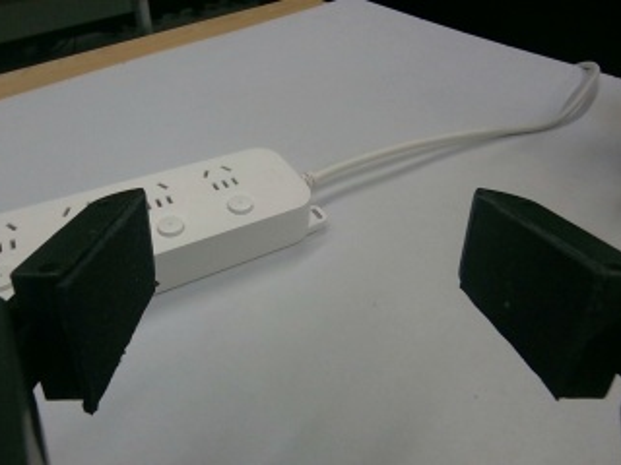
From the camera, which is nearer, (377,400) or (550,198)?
(377,400)

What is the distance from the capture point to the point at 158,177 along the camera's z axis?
0.845ft

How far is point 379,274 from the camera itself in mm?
267

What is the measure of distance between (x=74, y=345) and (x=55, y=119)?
36.7cm

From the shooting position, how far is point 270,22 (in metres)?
0.587

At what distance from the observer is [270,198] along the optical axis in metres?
0.256

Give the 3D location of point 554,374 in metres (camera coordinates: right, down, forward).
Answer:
(0.045, 0.026, 0.081)

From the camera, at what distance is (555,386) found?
0.081 metres

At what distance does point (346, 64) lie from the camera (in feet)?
1.634

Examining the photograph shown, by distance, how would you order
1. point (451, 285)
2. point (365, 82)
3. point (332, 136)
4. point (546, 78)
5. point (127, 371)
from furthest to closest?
point (546, 78)
point (365, 82)
point (332, 136)
point (451, 285)
point (127, 371)

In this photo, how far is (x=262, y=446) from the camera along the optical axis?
18.6 centimetres

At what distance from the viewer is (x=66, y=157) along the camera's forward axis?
1.049 feet

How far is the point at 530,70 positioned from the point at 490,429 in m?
0.464

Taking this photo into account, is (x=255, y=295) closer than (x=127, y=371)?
No

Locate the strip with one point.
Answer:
[158,219]

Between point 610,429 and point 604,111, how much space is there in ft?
1.206

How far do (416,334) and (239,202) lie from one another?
0.409ft

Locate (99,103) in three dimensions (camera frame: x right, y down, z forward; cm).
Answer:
(-20.2, -12.4, 38.7)
